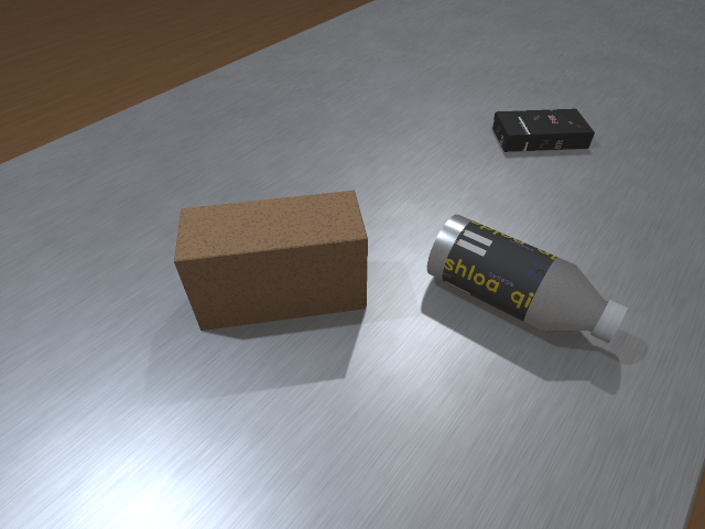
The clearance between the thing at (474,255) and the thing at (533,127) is 7 in.
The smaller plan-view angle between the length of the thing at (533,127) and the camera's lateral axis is 3 degrees.
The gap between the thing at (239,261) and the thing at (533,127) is 10 in.
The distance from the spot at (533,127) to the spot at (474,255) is 11 in.
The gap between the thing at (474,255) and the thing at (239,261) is 2 in.
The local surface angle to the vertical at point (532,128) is 89 degrees.
